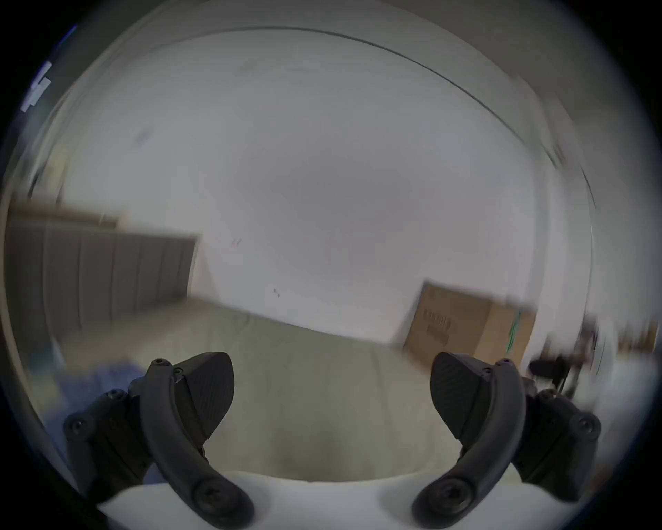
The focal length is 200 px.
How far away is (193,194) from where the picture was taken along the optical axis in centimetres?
104.7

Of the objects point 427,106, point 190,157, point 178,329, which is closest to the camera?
point 178,329

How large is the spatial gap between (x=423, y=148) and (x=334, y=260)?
1101 millimetres

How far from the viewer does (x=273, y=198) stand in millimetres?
1116

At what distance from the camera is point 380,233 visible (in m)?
1.200

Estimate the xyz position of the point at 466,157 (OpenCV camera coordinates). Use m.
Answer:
(1.159, -0.929, 1.256)

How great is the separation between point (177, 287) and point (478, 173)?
2362 millimetres

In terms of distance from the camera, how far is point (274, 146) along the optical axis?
1.097 metres

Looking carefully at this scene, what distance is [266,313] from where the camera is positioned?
3.728ft

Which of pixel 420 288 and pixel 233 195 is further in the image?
pixel 420 288

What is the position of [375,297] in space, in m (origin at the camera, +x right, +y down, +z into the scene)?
(0.284, 0.203, 1.215)

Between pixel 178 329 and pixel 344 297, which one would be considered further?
pixel 344 297

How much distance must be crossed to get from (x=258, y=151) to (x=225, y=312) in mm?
1039

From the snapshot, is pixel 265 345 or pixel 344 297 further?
pixel 344 297

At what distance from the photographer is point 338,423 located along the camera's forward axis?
44.3cm

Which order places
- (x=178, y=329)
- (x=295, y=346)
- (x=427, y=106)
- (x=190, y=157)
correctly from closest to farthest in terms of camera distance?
(x=178, y=329) < (x=295, y=346) < (x=190, y=157) < (x=427, y=106)

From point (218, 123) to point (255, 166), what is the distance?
1.760 ft

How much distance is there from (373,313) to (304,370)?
2.095 ft

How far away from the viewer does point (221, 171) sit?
106.5 centimetres

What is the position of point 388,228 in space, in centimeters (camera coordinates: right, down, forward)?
(36.7, -23.9, 120.4)

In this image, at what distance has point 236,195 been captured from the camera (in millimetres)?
1087

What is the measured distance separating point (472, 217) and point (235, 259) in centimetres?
176.1

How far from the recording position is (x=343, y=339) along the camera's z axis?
1.158m
